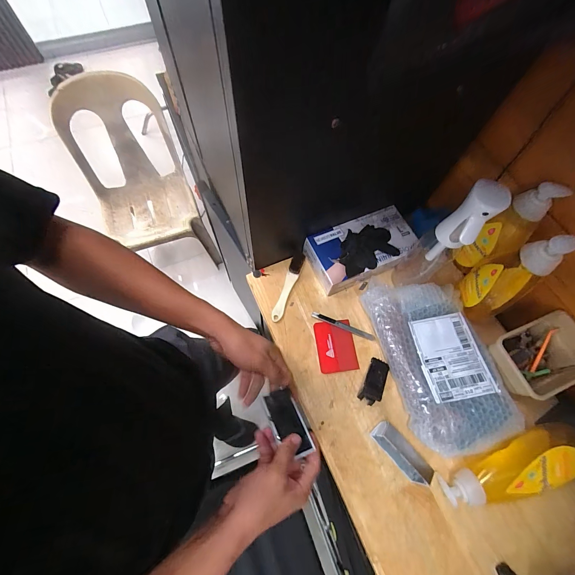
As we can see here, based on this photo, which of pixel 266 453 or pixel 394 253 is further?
pixel 394 253

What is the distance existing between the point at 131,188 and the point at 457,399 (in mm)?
1449

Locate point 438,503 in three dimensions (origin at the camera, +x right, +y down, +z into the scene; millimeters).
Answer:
(254, 363, 481)

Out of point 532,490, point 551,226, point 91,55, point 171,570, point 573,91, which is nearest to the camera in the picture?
point 171,570

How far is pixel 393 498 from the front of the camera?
48.0 centimetres

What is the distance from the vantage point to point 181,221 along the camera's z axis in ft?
4.050

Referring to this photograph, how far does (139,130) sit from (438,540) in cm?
245.0

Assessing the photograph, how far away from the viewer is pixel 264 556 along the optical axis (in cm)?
87.9

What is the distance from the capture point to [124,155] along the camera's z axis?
1.320 m

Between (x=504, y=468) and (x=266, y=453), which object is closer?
(x=266, y=453)

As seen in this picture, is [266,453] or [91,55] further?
[91,55]

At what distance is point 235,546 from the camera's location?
0.308m

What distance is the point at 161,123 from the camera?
3.879 feet

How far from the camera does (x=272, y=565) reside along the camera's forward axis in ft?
2.818

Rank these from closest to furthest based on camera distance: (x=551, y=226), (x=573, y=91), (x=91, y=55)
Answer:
(x=573, y=91), (x=551, y=226), (x=91, y=55)

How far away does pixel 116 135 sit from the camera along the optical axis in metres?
1.250

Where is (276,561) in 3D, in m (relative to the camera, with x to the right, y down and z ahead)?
(-0.033, 0.830, 0.865)

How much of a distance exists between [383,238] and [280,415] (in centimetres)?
40.7

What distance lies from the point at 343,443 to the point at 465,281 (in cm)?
40.0

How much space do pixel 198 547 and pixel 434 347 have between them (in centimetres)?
45.8

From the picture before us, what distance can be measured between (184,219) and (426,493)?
3.927 ft

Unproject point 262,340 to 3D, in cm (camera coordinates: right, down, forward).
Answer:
(-3.8, 7.8, 42.5)

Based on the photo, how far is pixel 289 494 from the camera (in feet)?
1.141
